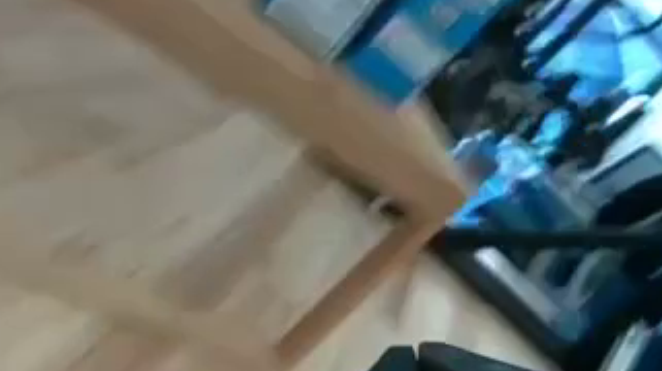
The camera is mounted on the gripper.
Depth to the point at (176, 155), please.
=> I'd estimate 561 mm.
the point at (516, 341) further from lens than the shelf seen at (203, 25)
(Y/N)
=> Y
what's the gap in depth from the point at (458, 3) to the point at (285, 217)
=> Something like 271 mm.
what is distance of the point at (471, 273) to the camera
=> Looks like 833 mm.
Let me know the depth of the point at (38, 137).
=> It's roughly 457 mm from the lens.
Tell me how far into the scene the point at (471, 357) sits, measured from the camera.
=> The depth is 93 mm.
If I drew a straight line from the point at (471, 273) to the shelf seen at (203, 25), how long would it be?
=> Estimated: 624 mm.
